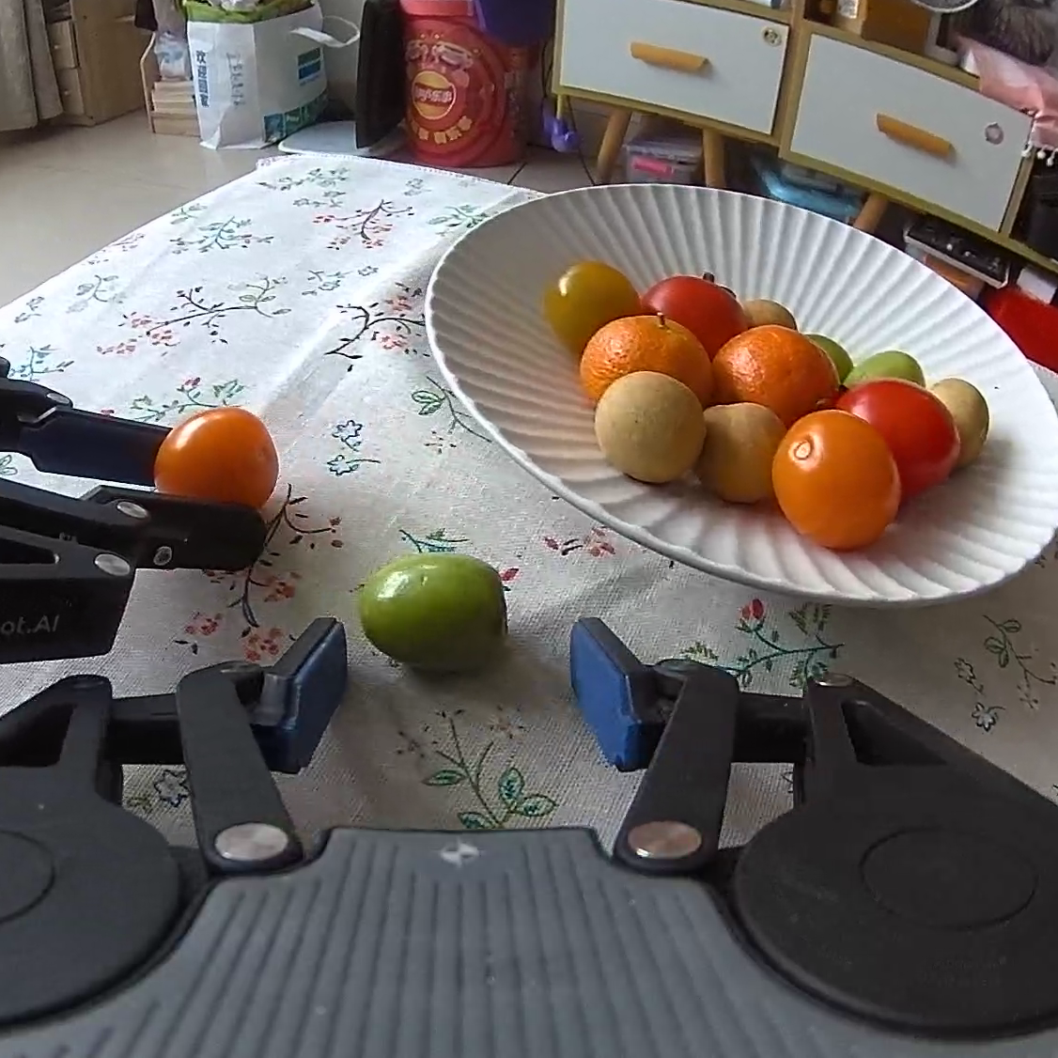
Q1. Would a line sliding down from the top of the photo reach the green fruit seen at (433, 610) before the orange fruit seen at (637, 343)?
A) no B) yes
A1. A)

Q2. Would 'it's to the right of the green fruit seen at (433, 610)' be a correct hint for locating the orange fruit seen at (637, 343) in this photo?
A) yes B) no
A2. A)

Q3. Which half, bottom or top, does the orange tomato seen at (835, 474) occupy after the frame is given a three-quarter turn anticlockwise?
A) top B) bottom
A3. B)

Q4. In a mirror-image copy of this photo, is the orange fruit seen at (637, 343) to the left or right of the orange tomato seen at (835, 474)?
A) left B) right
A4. B)

